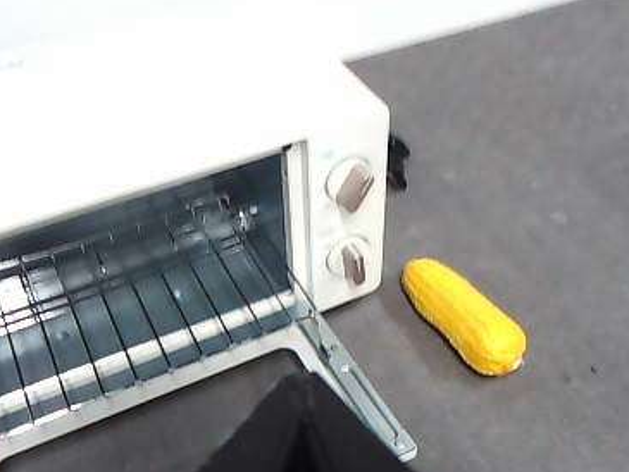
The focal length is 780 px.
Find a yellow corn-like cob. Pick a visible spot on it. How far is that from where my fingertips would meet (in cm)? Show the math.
Where the fingertips would meet: pixel (306, 428), depth: about 12.3 cm
Yellow corn-like cob: pixel (473, 324), depth: about 60.0 cm
Forward = object depth - fingertip depth = 60.0 - 12.3 = 47.7 cm
Right of the fingertips: about 13.1 cm
Down from the fingertips: about 3.5 cm
Distance = sqrt(forward^2 + right^2 + down^2) = sqrt(47.7^2 + 13.1^2 + 3.5^2) = 49.6 cm
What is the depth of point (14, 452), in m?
0.532
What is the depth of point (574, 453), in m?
0.559
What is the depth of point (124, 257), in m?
0.667
